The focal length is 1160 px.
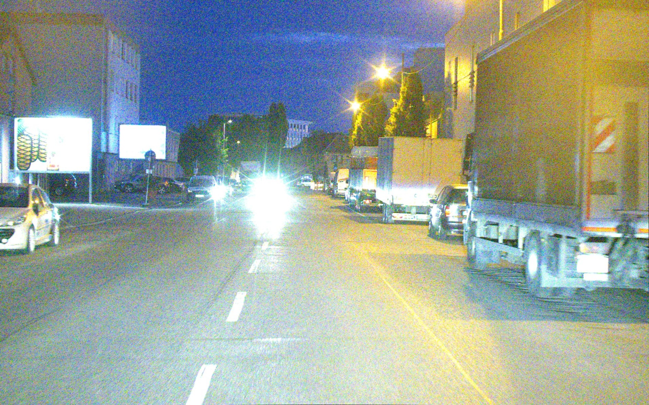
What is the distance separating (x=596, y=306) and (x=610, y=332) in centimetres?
291

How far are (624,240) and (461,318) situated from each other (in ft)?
10.1

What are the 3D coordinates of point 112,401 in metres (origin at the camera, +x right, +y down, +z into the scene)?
(-1.42, 1.37, 7.84)

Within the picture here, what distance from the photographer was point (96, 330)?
37.9 feet

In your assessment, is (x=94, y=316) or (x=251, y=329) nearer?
(x=251, y=329)

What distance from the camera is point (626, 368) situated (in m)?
9.52

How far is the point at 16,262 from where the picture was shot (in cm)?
2127

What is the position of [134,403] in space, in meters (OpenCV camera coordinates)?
(-1.25, 1.36, 7.70)

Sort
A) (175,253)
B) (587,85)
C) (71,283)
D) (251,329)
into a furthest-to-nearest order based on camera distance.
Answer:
(175,253), (71,283), (587,85), (251,329)

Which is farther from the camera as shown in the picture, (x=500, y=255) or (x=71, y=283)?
(x=500, y=255)

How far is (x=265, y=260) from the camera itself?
21829 mm

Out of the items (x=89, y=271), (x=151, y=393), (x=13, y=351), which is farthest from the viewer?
(x=89, y=271)

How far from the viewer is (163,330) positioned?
11.7 metres

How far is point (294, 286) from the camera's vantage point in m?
16.6

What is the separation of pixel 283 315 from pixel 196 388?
482 cm

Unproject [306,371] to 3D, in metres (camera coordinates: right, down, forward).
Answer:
(-0.13, 1.37, 9.18)

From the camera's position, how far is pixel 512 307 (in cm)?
1442

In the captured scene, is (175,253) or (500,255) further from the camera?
(175,253)

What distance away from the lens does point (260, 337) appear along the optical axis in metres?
11.2

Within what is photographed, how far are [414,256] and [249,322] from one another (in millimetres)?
13302

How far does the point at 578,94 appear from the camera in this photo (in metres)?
14.1

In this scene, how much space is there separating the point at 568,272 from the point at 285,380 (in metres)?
6.82

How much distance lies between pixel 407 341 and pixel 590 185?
540 centimetres
